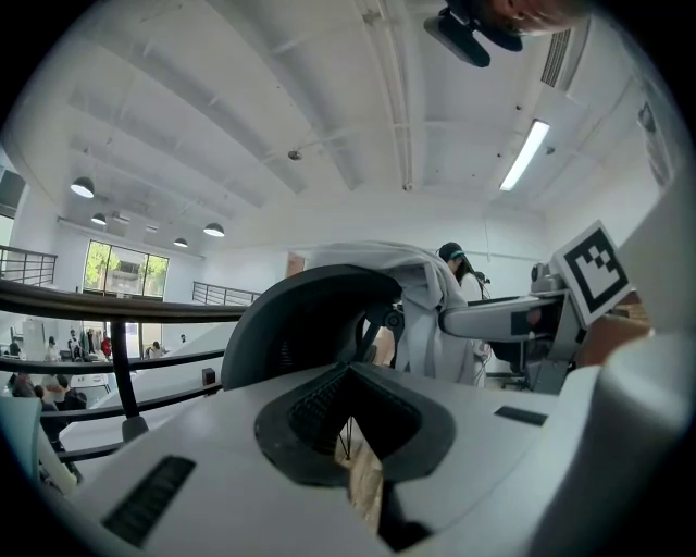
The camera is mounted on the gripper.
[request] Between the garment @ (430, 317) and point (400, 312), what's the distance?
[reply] 4 centimeters
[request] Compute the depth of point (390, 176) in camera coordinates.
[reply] 290 centimeters
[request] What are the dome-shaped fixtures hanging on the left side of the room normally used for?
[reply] They are normally used to light the room.
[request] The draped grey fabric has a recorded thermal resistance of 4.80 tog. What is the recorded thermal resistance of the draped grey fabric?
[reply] The recorded thermal resistance of the draped grey fabric is 4.80 tog.
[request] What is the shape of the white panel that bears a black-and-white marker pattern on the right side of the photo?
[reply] The panel is square.
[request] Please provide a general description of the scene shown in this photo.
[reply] The photo shows a fisheye view of a bright, white-walled interior with a high ceiling, as seen from a camera mounted on robotic equipment. Pale and dark mechanical parts fill the foreground, with grey fabric draped behind them and dark railings to the left. Several people are visible in the background, along with a large window.
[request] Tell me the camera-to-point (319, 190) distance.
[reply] 371 centimeters
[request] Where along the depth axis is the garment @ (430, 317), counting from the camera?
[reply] 16 centimeters
